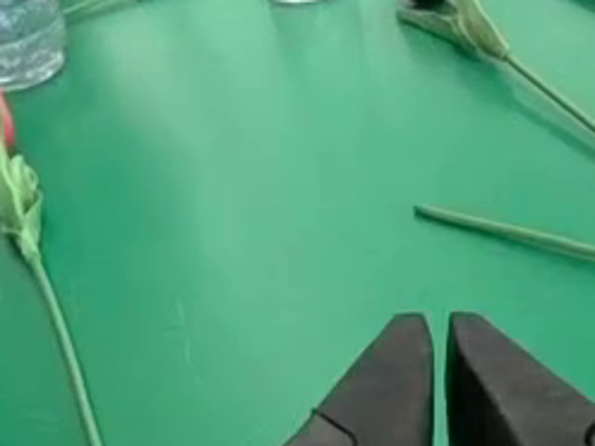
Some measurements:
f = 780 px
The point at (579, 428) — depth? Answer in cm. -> 7.0 cm from the camera.
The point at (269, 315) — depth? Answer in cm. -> 29.2 cm from the camera.
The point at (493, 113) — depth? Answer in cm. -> 37.7 cm from the camera.
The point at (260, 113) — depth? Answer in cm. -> 42.4 cm from the camera.
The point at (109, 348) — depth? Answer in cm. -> 29.5 cm from the camera.
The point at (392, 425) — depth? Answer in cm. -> 7.1 cm from the camera.
